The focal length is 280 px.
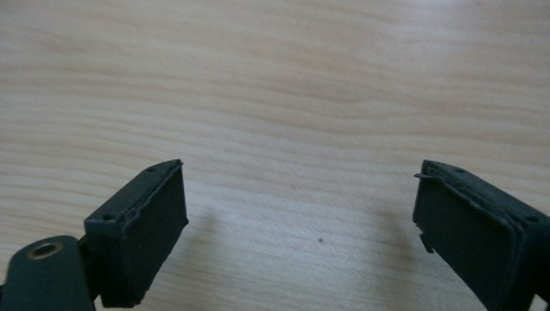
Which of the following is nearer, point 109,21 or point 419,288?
point 419,288

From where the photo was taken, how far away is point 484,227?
0.211 feet

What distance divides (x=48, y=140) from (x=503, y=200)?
17.1 centimetres

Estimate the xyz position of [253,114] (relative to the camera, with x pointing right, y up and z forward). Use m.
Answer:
(-0.010, 0.019, 0.134)

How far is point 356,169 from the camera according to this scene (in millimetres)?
120

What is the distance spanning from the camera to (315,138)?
12.7 cm

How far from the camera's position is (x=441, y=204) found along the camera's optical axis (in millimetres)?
78

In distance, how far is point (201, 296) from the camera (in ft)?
0.324

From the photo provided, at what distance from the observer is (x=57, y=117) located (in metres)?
0.136

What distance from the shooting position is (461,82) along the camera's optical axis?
14.1 cm

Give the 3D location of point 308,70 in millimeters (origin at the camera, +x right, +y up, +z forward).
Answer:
(17, 44, 147)

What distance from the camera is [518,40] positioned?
155 mm

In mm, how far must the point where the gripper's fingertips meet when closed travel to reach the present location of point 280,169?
10

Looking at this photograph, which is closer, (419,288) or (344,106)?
(419,288)

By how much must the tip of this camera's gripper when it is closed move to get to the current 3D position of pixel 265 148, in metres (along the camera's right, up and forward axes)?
(-0.013, 0.010, 0.013)

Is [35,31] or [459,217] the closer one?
[459,217]

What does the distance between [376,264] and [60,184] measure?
0.132 meters

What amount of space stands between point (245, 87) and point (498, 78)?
0.129 m

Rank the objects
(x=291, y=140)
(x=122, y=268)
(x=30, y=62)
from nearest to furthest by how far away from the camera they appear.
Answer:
1. (x=122, y=268)
2. (x=291, y=140)
3. (x=30, y=62)

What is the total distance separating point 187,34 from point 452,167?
5.89 inches

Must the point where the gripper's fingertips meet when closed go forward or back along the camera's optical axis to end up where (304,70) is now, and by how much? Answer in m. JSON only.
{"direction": "forward", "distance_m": 0.034}

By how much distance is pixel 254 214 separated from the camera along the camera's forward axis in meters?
0.111

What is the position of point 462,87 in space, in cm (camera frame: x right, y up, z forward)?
(9.4, 3.4, 14.0)

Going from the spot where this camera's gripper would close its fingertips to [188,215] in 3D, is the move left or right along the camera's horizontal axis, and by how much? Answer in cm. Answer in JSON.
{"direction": "left", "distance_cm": 4.3}

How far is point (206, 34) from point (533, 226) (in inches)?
6.41

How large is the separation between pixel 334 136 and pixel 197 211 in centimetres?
6.7

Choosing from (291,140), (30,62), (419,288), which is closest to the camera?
(419,288)
